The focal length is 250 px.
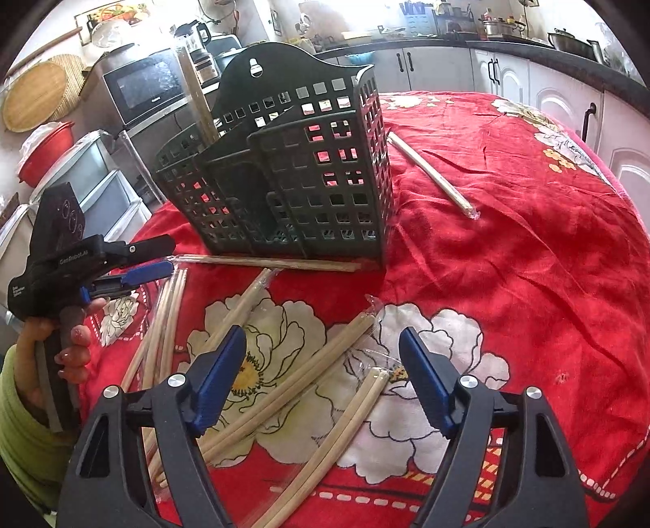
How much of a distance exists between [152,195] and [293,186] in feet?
3.708

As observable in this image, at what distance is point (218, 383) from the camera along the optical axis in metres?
0.079

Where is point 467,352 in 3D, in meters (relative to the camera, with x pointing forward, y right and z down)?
(0.111, 0.077, 0.045)

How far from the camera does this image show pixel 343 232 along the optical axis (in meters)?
0.165

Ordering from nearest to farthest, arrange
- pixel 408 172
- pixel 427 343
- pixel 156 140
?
pixel 427 343
pixel 408 172
pixel 156 140

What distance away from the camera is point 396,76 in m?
1.118

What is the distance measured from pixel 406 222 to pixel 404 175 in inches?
2.73

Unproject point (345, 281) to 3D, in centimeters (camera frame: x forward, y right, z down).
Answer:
(16.9, 1.5, 0.9)

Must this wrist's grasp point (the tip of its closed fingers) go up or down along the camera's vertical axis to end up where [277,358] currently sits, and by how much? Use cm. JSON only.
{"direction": "down", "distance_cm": 1.9}

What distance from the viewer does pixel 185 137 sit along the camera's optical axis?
0.602 ft

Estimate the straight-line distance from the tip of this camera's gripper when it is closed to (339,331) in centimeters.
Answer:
1.9

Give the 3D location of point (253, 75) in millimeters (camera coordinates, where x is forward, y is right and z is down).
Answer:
(148, -54, -151)

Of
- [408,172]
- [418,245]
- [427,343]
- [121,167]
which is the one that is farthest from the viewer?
[121,167]

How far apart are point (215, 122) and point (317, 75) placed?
0.351ft

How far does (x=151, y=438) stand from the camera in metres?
0.111

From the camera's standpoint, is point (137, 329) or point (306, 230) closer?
point (306, 230)

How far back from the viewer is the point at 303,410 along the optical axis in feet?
0.393

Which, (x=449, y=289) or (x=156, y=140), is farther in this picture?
(x=156, y=140)

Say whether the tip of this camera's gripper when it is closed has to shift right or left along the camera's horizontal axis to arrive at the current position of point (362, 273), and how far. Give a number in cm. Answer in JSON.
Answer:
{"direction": "right", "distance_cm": 2.6}

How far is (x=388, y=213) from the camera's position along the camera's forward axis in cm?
17.2

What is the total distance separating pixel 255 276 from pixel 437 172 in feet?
0.610

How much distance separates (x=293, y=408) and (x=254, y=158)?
142 mm

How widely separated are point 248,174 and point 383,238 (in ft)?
0.309

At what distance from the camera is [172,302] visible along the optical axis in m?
0.203

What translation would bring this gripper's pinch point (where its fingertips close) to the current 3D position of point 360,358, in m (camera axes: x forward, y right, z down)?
(0.002, 0.020, 0.014)

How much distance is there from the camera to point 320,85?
143 millimetres

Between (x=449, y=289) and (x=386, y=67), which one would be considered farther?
(x=386, y=67)
